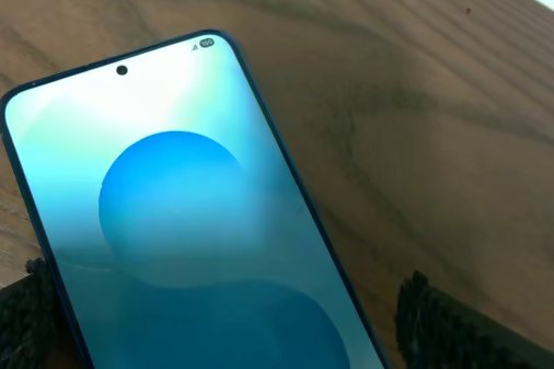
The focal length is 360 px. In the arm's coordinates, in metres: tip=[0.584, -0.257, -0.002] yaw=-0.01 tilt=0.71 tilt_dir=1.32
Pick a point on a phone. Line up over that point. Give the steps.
Phone: pixel (173, 204)
Spot straight below the gripper: (226, 298)
Error right in the picture ≈ -0.015 m
Error up in the picture ≈ 0.025 m
Picture right, in the arm's axes = (cos(yaw), sin(yaw)) = (cos(-0.01), sin(-0.01)) = (1.000, -0.010)
Picture up, in the arm's axes = (-sin(yaw), cos(yaw)) = (0.010, 1.000)
Move = error right × picture right + error up × picture up = -0.015 × (1.000, -0.010) + 0.025 × (0.010, 1.000) = (-0.015, 0.025) m
Goal = tip + move = (0.584, -0.257) + (-0.015, 0.025) = (0.569, -0.232) m
Distance to move = √((-0.015)² + 0.025²) = 0.029 m
Lined up before moving (within 0.02 m)? 0.029 ≥ 0.02, so no
